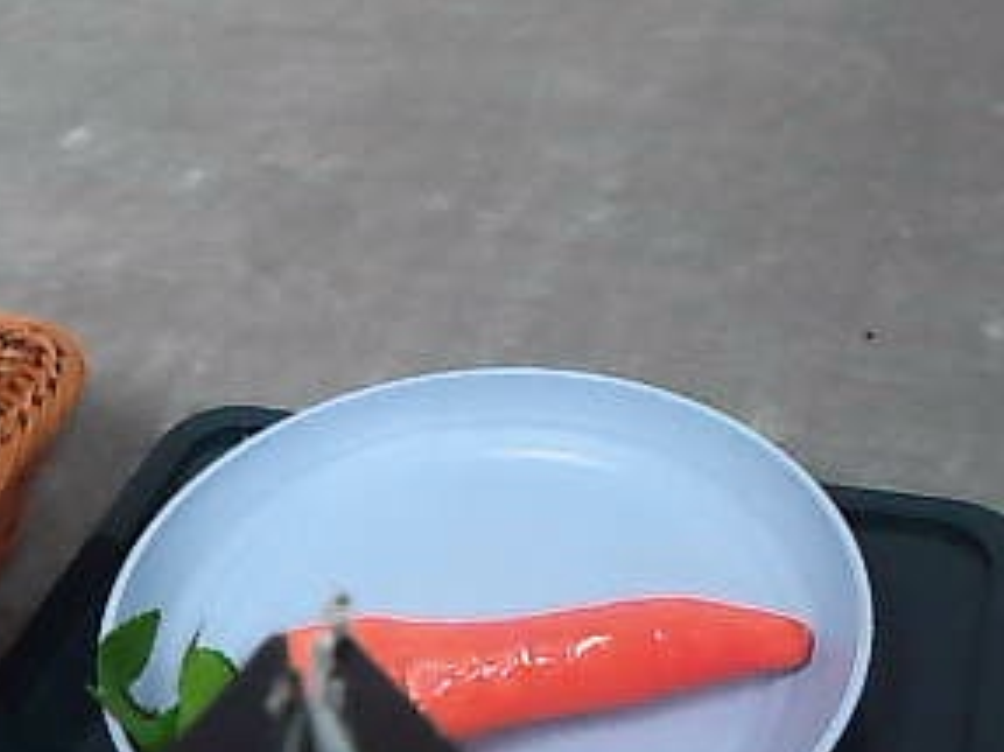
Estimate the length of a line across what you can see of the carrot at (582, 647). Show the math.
Actual size ≈ 2.6 cm
Edge pixels: (580, 609), (587, 714)
Apparent size = √((587 − 580)² + (714 − 609)²) = 105 px
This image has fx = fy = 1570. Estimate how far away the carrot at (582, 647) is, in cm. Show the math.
Depth = focal length × actual size / apparent size = 1570 × 2.6 / 105 = 38.9 cm
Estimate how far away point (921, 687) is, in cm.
40.0
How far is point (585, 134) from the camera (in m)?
0.65
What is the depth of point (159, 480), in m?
0.51
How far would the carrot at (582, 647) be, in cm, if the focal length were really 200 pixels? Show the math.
Depth = focal length × actual size / apparent size = 200 × 2.6 / 105 = 5.0 cm
